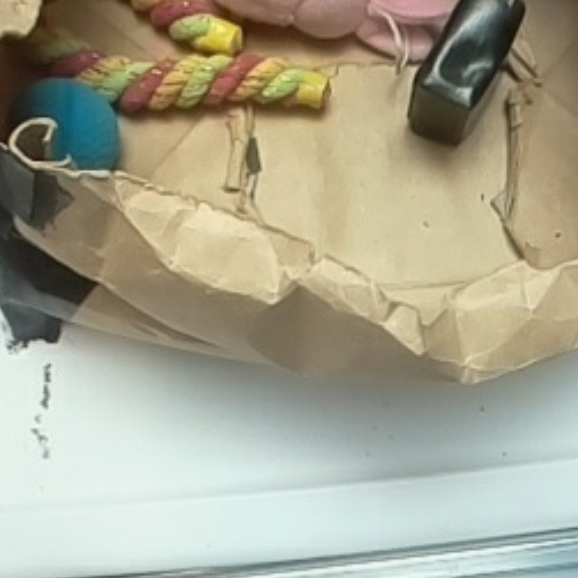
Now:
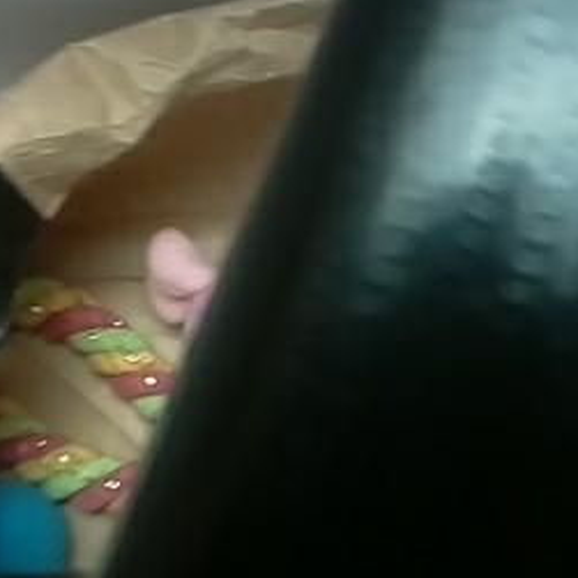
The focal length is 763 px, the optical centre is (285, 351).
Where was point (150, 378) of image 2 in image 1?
[185, 2]
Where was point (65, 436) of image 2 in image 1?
[113, 53]
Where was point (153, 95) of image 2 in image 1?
out of view
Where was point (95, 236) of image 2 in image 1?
out of view
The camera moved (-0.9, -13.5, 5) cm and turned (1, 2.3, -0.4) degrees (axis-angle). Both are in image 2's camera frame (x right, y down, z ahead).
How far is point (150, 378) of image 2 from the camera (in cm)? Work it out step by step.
In image 1: (185, 2)
Lens distortion: too large to triangulate
Depth ~ 23.4 cm
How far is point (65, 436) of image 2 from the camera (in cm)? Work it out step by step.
In image 1: (113, 53)
Lens distortion: small
Without the rotation = (113, 53) rotated by (-1, -2.3, 0.4) degrees = (84, 64)
Shift in y = 64 - 436 = -372 px
Pixels from centre = 64 - 351 = -287 px
Depth = (focal length * move down - pixels from centre * move ahead) / shift = (763 * (-13.5) - (-287) * 5) / (-372) = (-10300.5 - (-1435)) / (-372) = -8865.5 / (-372) = 23.8 cm
